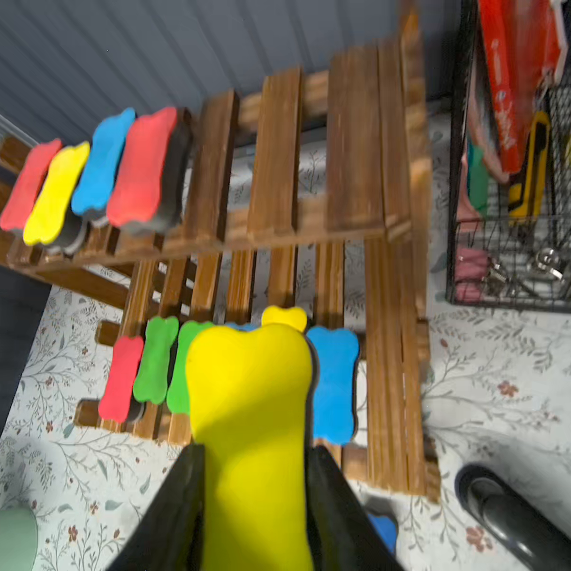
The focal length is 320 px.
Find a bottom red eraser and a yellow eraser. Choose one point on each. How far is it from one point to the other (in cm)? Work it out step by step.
Bottom red eraser: pixel (128, 346), depth ≈ 30.8 cm
Yellow eraser: pixel (46, 219), depth ≈ 21.0 cm
Offset in the image plane ≈ 9.7 cm
Depth offset = 30.8 - 21.0 = 9.8 cm
Distance = sqrt(offset in the image plane^2 + depth offset^2) = sqrt(9.7^2 + 9.8^2) = 13.8 cm
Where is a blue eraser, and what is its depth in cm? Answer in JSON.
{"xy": [335, 343], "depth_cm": 23.5}
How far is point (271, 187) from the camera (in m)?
0.169
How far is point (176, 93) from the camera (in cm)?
51.1
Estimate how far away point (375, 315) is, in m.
0.243
